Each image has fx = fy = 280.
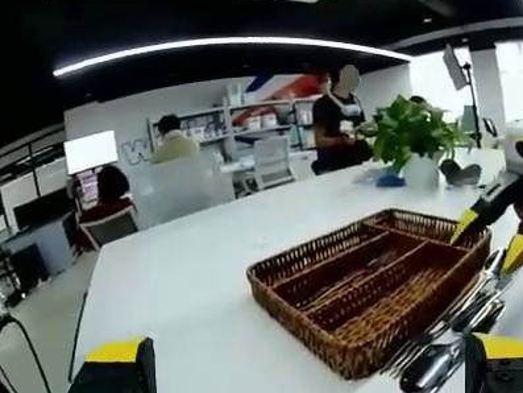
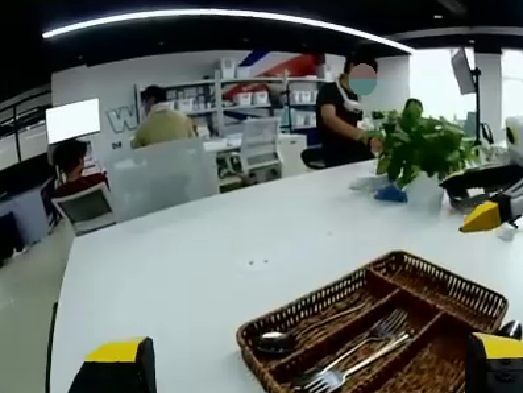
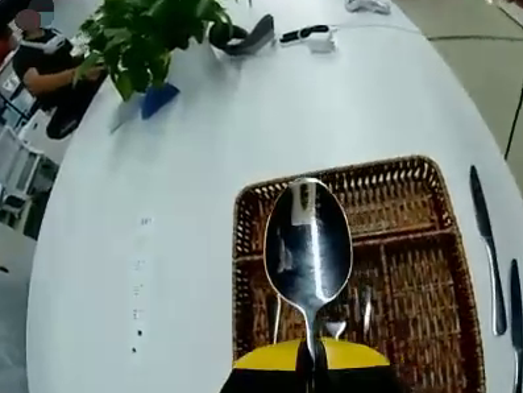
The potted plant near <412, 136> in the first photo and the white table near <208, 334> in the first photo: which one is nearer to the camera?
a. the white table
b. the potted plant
a
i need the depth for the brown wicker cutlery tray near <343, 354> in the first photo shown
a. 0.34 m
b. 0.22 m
b
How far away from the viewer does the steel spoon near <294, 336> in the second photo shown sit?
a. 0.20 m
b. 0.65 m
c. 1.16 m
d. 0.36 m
d
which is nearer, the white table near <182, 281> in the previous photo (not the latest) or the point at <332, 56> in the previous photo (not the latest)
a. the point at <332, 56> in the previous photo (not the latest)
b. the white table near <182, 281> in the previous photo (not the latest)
b
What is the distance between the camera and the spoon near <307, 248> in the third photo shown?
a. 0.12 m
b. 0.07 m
a
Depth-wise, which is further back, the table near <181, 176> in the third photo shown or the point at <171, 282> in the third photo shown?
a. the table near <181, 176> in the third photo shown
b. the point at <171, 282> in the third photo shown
a
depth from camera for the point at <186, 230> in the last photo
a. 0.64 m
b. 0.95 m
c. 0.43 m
c
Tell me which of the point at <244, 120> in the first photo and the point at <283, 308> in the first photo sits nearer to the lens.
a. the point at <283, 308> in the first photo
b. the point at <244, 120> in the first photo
a
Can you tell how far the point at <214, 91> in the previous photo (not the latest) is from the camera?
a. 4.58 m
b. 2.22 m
a
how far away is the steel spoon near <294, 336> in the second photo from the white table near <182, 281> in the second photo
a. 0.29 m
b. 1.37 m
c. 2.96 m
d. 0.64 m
a
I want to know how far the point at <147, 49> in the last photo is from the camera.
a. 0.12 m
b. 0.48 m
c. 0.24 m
b
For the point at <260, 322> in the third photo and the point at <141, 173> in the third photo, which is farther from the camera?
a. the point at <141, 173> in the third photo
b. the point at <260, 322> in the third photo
a
